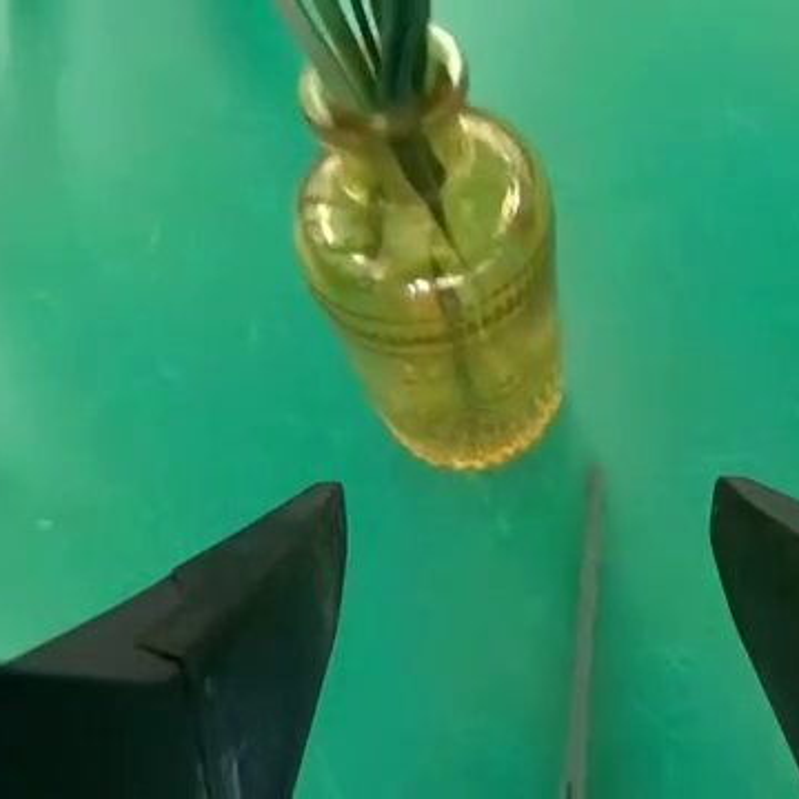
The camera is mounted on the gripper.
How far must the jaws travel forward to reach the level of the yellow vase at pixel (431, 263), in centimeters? 5.5 centimeters
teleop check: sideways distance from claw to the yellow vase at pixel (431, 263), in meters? 0.014 meters left
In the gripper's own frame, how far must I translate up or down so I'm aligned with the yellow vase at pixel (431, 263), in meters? 0.029 meters up
